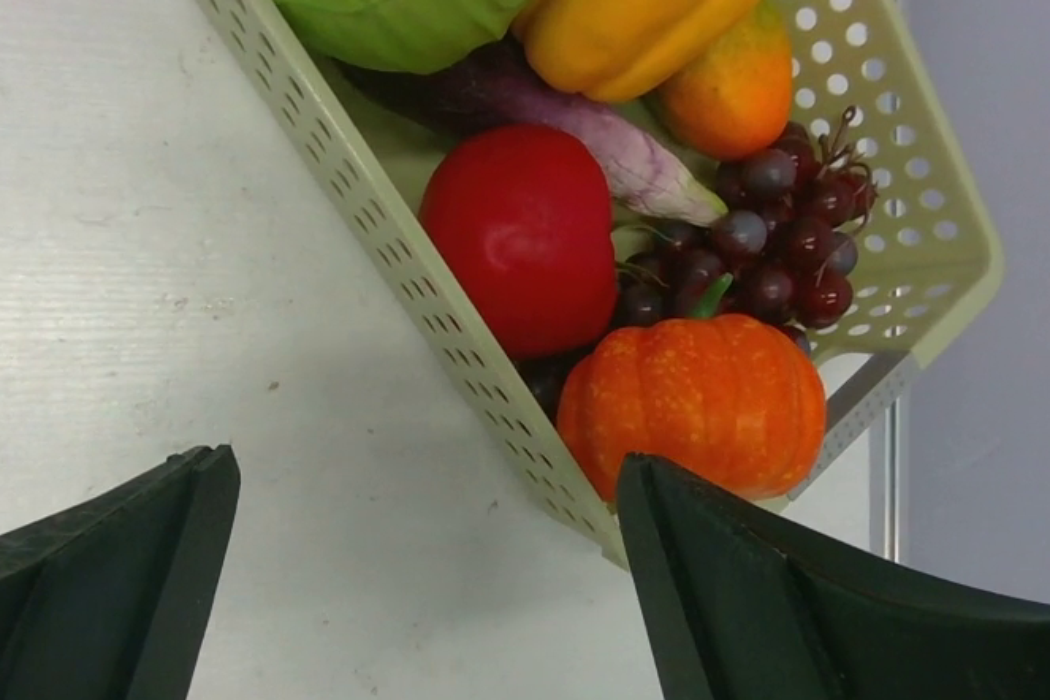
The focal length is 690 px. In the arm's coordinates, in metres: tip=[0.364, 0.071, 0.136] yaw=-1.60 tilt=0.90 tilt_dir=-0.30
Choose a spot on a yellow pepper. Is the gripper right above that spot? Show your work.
Yellow pepper: at (620, 40)
Where the gripper would land: (327, 419)
Error right in the image ≈ 0.077 m
Error up in the image ≈ 0.121 m
Image right, in the arm's axes = (cos(yaw), sin(yaw)) = (cos(-1.60), sin(-1.60)) = (-0.029, -1.000)
Image up, in the arm's axes = (-sin(yaw), cos(yaw)) = (1.000, -0.029)
Move = error right · image right + error up · image up = 0.077 · (-0.029, -1.000) + 0.121 · (1.000, -0.029) = (0.119, -0.081) m
Target = tip + move = (0.364, 0.071) + (0.119, -0.081) = (0.483, -0.010) m
Distance to move = √(0.119² + (-0.081)²) = 0.144 m
Lined up (within 0.02 m)? 0.144 ≥ 0.02, so no
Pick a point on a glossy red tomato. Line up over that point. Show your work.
Glossy red tomato: at (518, 238)
Where the gripper would land: (327, 419)
Error right in the image ≈ 0.048 m
Error up in the image ≈ 0.060 m
Image right, in the arm's axes = (cos(yaw), sin(yaw)) = (cos(-1.60), sin(-1.60)) = (-0.029, -1.000)
Image up, in the arm's axes = (-sin(yaw), cos(yaw)) = (1.000, -0.029)
Move = error right · image right + error up · image up = 0.048 · (-0.029, -1.000) + 0.060 · (1.000, -0.029) = (0.059, -0.050) m
Target = tip + move = (0.364, 0.071) + (0.059, -0.050) = (0.423, 0.021) m
Distance to move = √(0.059² + (-0.050)²) = 0.077 m
Already lined up (within 0.02 m)? 0.077 ≥ 0.02, so no
